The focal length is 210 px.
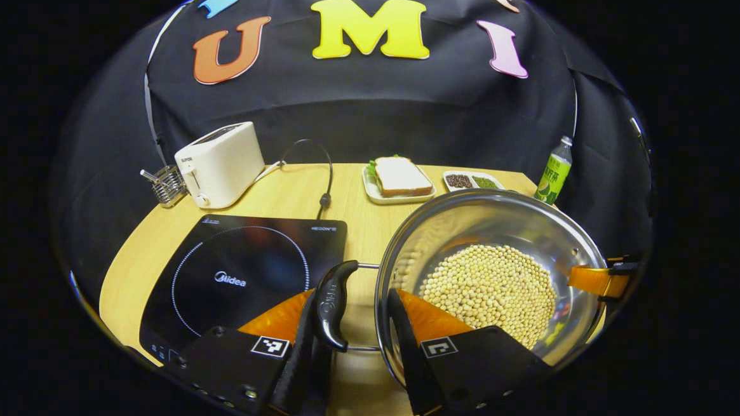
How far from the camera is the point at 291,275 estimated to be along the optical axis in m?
0.193

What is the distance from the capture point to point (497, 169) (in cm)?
61.0

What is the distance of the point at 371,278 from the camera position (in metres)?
0.244

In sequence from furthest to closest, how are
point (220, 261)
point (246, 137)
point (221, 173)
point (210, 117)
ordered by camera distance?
point (210, 117), point (246, 137), point (221, 173), point (220, 261)

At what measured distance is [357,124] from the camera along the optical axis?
1.767ft

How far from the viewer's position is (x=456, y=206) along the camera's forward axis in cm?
18.6

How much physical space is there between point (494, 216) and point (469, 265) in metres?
0.068

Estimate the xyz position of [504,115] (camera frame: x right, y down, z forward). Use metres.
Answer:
(0.453, -0.345, 0.503)

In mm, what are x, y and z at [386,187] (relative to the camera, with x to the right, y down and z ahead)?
(30, -41, 363)

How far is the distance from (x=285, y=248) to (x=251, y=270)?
0.175ft

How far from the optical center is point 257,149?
454 millimetres

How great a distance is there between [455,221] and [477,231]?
43mm

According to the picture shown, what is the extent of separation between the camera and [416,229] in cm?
16.6

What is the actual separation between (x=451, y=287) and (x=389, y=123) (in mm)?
518

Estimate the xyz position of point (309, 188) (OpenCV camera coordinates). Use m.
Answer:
(-0.133, -0.049, 0.426)

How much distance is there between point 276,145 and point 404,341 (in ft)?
2.104

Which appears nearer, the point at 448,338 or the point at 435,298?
the point at 448,338

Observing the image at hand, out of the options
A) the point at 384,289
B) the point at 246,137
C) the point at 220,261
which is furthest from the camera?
the point at 246,137

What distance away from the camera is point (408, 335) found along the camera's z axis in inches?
3.11

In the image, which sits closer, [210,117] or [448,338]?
[448,338]

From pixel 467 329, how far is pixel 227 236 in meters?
0.294

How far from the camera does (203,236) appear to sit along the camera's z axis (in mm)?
223
